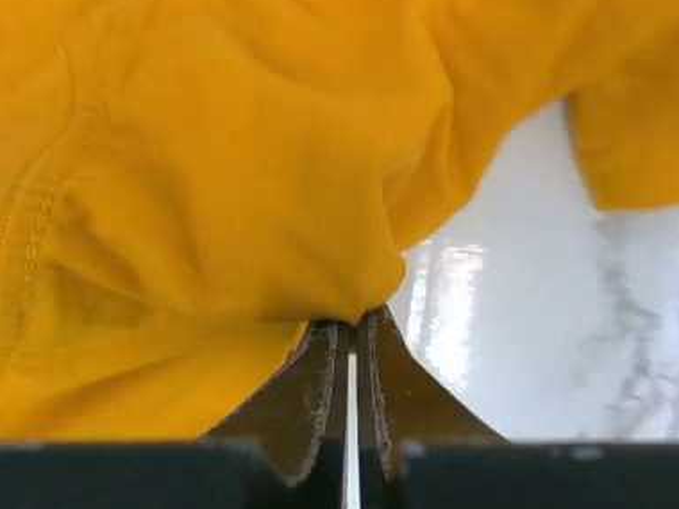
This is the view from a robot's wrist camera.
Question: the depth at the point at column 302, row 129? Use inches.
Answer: 6.7 inches

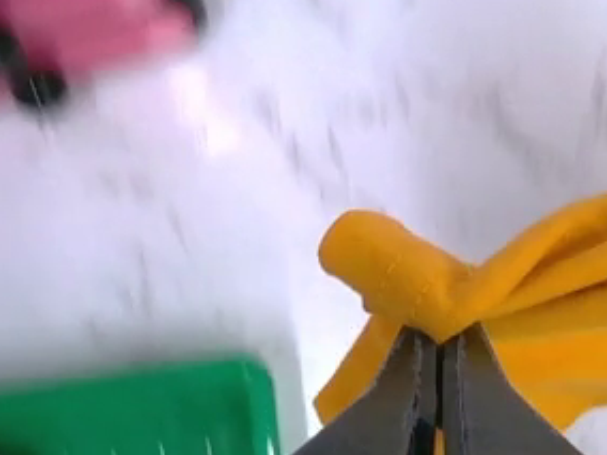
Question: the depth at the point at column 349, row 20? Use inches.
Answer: 20.3 inches

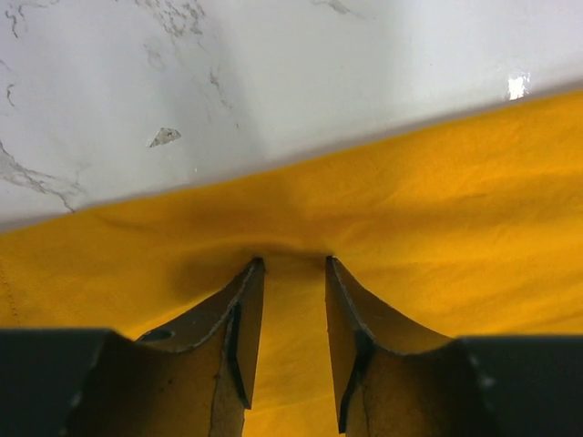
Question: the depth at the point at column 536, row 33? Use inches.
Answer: 5.2 inches

